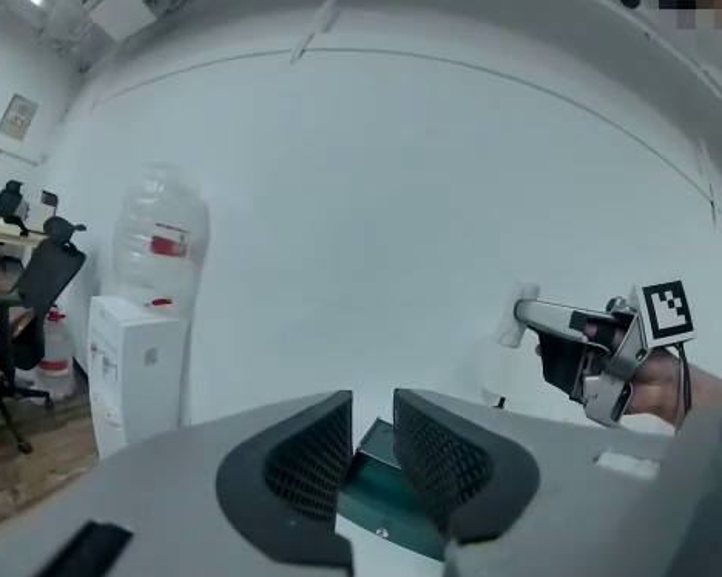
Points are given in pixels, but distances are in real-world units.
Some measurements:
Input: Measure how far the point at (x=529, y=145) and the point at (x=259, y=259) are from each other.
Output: 109.9 cm
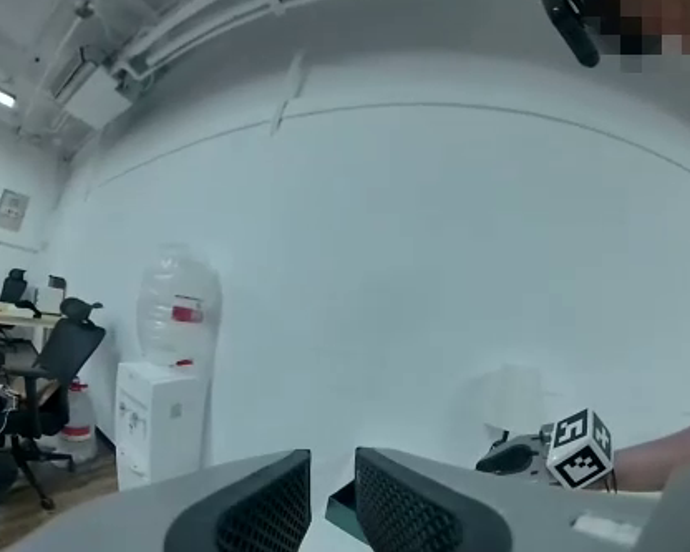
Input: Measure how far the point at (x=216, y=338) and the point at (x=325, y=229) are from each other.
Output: 67.8 cm
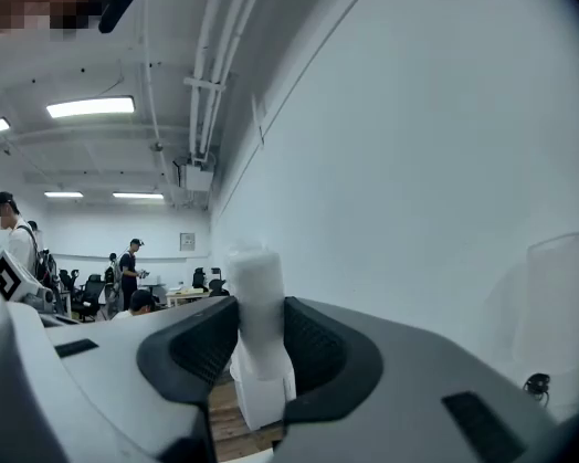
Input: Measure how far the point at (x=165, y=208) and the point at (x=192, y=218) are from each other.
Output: 96.2 cm
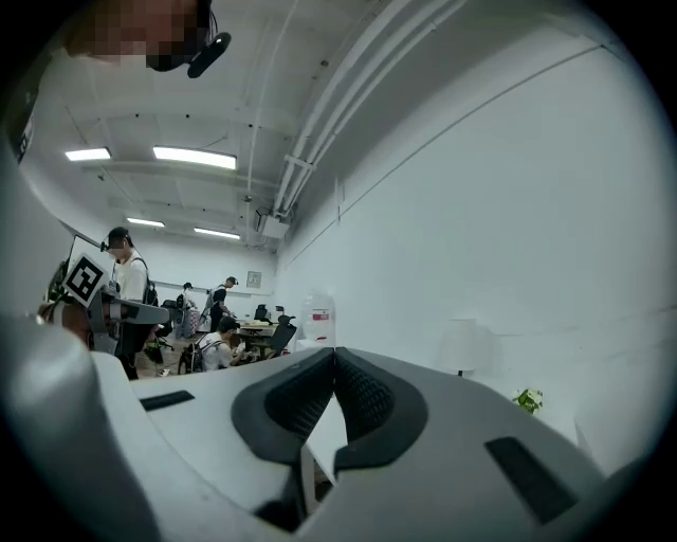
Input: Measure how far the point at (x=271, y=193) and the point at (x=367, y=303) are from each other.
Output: 325.2 cm
